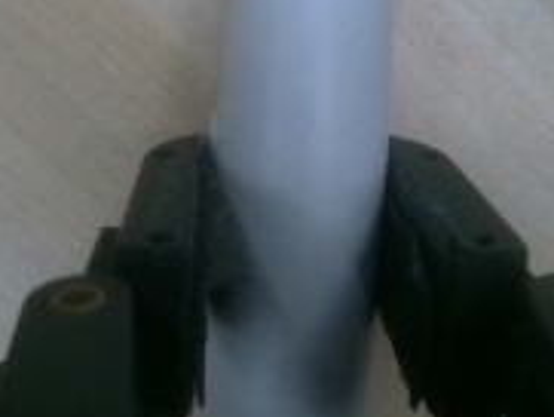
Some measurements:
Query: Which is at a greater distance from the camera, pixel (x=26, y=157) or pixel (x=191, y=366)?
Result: Farther: pixel (x=26, y=157)
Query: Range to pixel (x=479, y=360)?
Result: I'd say 77 millimeters.
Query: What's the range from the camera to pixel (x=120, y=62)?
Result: About 109 millimeters.
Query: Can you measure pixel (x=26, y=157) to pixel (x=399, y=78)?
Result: I get 65 millimeters.
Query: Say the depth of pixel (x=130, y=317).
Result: It's about 67 millimeters away.
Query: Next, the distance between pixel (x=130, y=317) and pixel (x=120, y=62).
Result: They're about 56 millimeters apart.
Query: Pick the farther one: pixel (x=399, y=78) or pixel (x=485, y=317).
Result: Pixel (x=399, y=78) sits farther back.
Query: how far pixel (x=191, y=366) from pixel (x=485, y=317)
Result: Around 33 millimeters.
